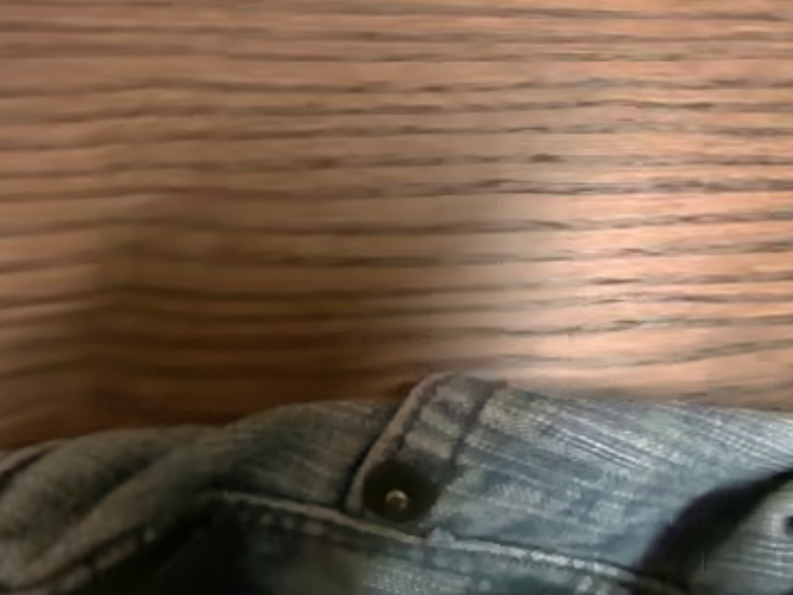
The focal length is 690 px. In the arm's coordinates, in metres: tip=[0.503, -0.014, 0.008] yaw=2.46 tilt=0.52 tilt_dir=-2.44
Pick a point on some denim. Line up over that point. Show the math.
Denim: pixel (615, 542)
Where the gripper would land: (495, 551)
Offset right in the image ≈ 0.018 m
Offset up in the image ≈ 0.000 m
Image right, in the arm's axes = (cos(yaw), sin(yaw)) = (cos(2.46), sin(2.46)) = (-0.777, 0.630)
Image up, in the arm's axes = (-sin(yaw), cos(yaw)) = (-0.630, -0.777)
Move = offset right * image right + offset up * image up = 0.018 * (-0.777, 0.630) + 0.000 * (-0.630, -0.777) = (-0.014, 0.011) m
Goal = tip + move = (0.503, -0.014) + (-0.014, 0.011) = (0.489, -0.003) m
Distance to move = sqrt((-0.014)^2 + 0.011^2) = 0.018 m
Lined up already (within 0.02 m)? 0.018 < 0.02, so yes
